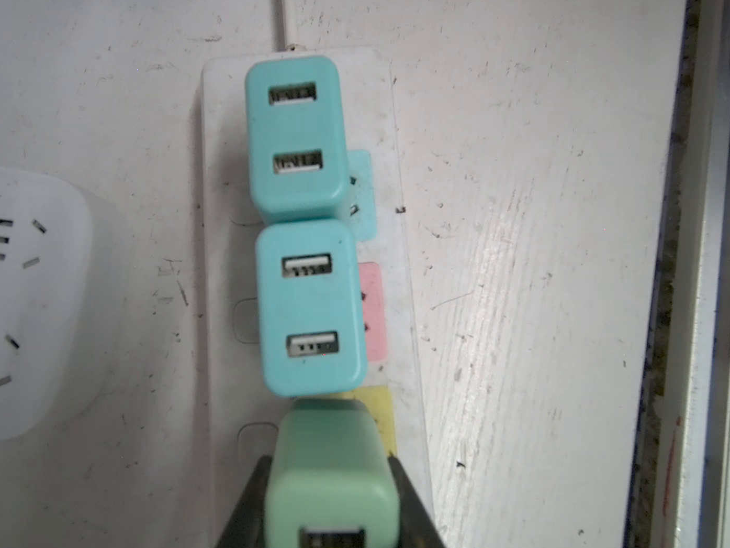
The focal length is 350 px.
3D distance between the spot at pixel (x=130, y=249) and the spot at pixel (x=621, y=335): 22.6 centimetres
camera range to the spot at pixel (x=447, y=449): 15.7 centimetres
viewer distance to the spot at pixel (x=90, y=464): 14.3 centimetres
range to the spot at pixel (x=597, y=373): 16.7 centimetres
